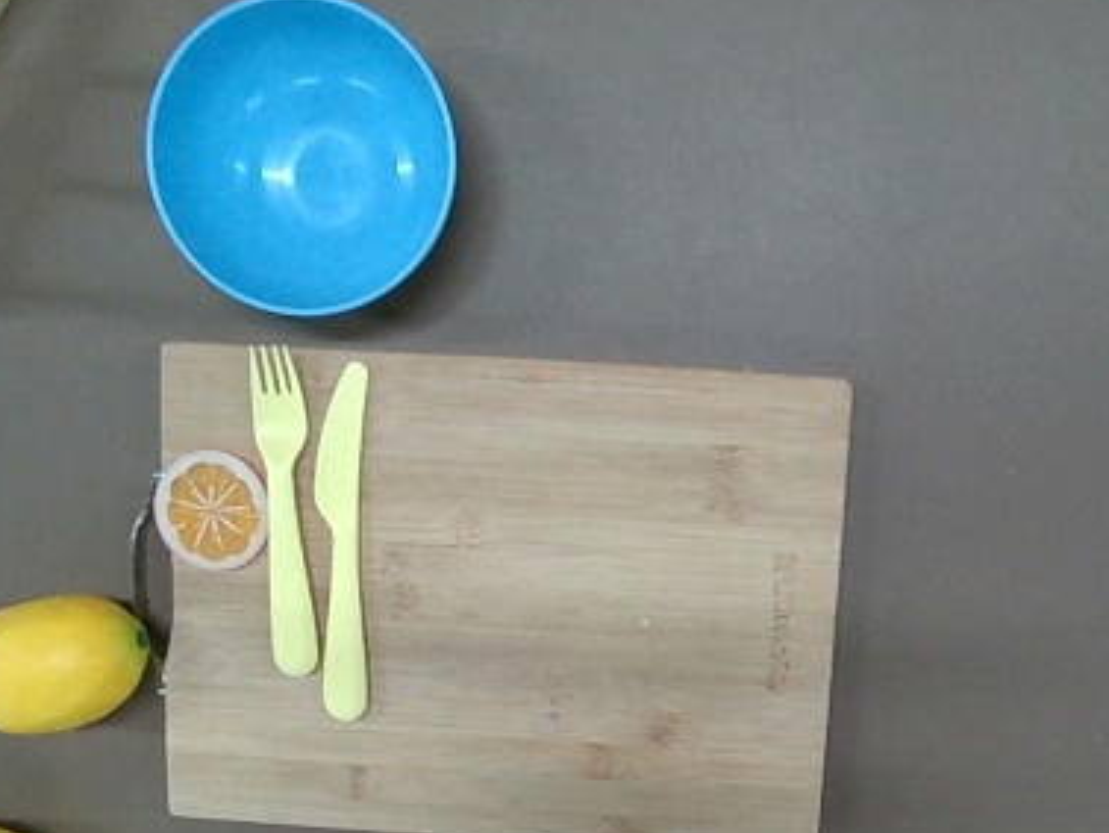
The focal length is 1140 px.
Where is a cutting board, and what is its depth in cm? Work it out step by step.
Location: (598, 546)
Endpoints: (174, 576), (834, 621)
Apparent size = sqrt((834 - 174)**2 + (621 - 576)**2) = 662 px
Physical size ~ 32.2 cm
Depth = focal length * physical size / apparent size = 1140 * 32.2 / 662 = 55.5 cm
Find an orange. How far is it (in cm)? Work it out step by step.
Location: (213, 507)
Endpoints: (210, 451), (210, 566)
Apparent size = 566 - 451 = 115 px
Physical size ~ 5.5 cm
Depth = focal length * physical size / apparent size = 1140 * 5.5 / 115 = 54.5 cm
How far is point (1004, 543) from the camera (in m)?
0.554
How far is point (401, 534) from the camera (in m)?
0.549
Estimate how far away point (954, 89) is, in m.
0.525
